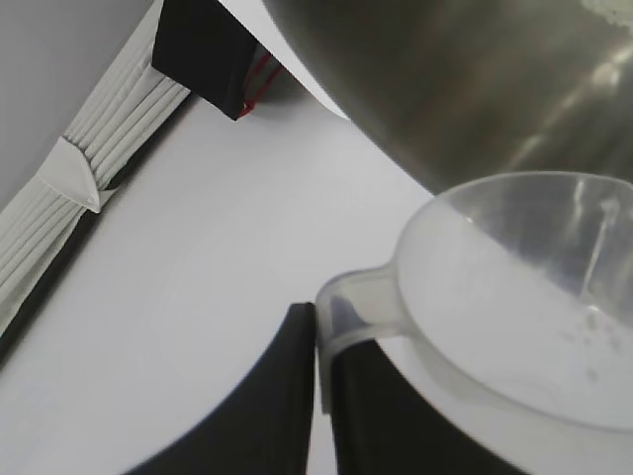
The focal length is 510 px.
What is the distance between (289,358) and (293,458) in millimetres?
27

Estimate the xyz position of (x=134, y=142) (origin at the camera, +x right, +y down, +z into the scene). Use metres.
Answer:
(-0.210, -0.092, 0.571)

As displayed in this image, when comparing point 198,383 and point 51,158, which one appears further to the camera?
point 51,158

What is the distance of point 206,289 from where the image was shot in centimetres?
45.4

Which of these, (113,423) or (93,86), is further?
(93,86)

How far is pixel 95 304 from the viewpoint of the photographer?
0.535m

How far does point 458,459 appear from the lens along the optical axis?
0.064 metres

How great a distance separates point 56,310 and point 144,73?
0.924ft

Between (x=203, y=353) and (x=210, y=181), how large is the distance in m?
0.160

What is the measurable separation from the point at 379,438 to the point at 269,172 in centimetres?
38.9

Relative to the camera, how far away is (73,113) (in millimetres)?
639

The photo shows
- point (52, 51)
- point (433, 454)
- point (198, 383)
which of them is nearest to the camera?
point (433, 454)

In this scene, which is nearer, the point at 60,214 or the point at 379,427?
the point at 379,427

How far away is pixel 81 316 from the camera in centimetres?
54.2

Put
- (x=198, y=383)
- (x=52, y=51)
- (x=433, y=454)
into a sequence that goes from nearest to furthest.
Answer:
(x=433, y=454)
(x=198, y=383)
(x=52, y=51)

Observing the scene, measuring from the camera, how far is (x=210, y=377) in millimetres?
424

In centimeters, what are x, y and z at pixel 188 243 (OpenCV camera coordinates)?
(-12.7, 1.9, 48.2)

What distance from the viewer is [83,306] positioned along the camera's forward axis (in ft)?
1.786

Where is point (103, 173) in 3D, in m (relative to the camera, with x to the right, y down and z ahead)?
(-0.251, -0.058, 0.587)

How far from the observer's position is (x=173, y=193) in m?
0.513

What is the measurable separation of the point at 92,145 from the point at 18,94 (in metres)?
0.098

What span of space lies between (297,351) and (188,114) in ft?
1.566

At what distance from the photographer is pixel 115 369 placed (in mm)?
491
